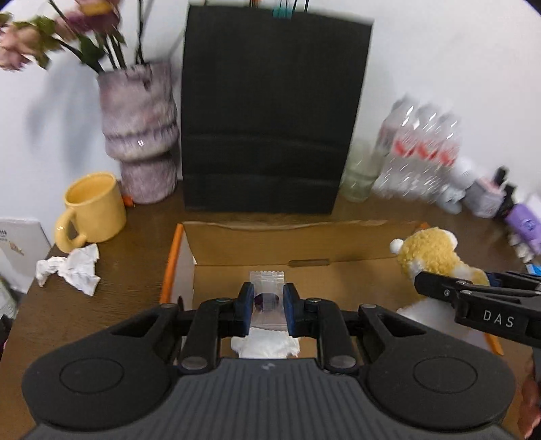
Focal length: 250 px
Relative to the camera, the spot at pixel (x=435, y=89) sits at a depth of 16 inches.
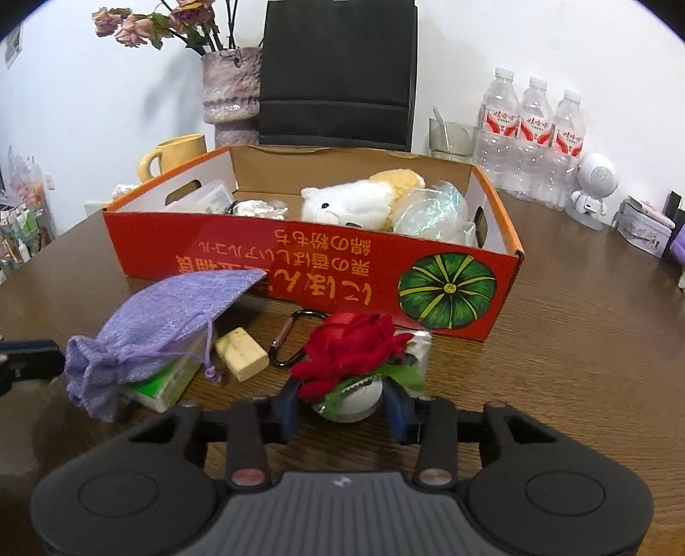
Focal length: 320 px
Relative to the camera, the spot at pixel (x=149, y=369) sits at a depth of 5 inches.
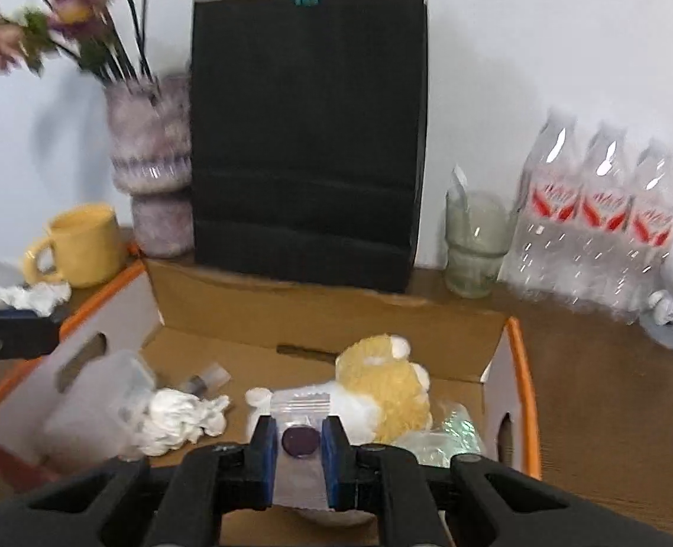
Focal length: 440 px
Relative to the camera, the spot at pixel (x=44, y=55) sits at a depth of 16 inches.
